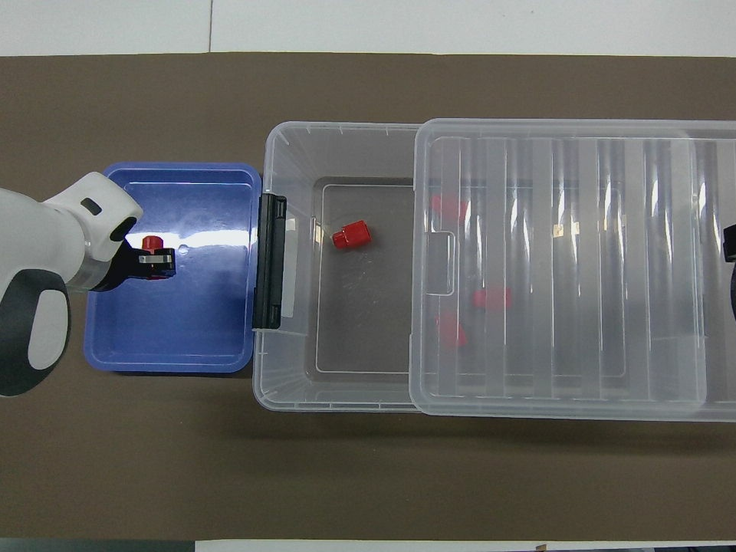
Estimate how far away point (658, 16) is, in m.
0.913
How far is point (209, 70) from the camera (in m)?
0.892
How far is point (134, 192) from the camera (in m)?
0.875
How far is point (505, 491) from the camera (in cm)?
81.7
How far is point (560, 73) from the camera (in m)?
0.891
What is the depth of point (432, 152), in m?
0.703
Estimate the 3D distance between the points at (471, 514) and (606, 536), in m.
0.212
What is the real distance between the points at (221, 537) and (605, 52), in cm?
100.6
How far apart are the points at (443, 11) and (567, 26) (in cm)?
21.7
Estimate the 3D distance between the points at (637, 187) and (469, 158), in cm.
22.5
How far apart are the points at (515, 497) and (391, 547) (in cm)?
20.7
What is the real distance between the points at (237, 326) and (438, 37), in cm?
59.3
